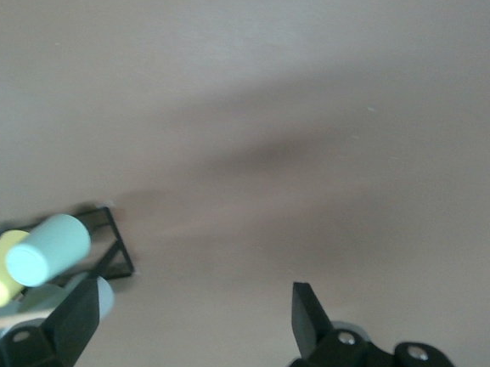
| distance from fingertips to the rack @ 112,245 | 407 mm |
| TCP lateral offset to the mint cup @ 48,249 | Left by 199 mm |
| the mint cup @ 48,249 distance along gripper axis | 236 mm |
